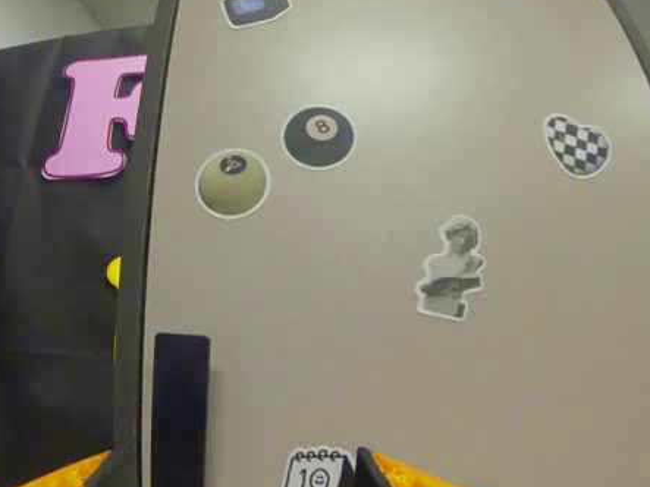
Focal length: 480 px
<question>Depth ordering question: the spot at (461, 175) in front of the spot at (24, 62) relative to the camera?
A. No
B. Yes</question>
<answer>B.</answer>
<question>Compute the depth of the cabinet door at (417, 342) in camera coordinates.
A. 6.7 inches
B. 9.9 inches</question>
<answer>B.</answer>
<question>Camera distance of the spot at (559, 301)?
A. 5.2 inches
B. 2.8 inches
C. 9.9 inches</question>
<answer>C.</answer>
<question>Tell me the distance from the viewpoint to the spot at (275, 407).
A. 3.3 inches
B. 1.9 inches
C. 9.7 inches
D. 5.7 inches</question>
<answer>C.</answer>
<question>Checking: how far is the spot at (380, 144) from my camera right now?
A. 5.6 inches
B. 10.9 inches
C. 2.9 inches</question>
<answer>B.</answer>
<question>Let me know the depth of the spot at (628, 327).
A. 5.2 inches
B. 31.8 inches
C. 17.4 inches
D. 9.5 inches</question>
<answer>D.</answer>
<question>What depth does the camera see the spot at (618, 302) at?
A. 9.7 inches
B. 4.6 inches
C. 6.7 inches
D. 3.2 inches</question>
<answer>A.</answer>
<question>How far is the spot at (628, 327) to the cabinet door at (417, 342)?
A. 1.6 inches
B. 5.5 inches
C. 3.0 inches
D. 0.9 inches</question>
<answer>B.</answer>
